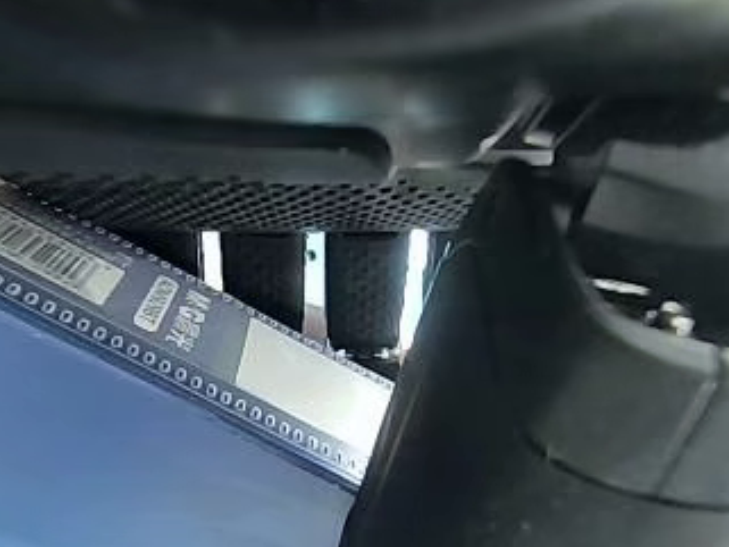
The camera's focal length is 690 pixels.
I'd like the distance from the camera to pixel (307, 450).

around 9.4 centimeters

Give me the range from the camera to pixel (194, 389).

around 8.9 centimeters

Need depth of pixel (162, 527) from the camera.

around 10.1 centimeters

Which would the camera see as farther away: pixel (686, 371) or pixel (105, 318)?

pixel (105, 318)

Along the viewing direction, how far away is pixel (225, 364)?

around 9.6 centimeters

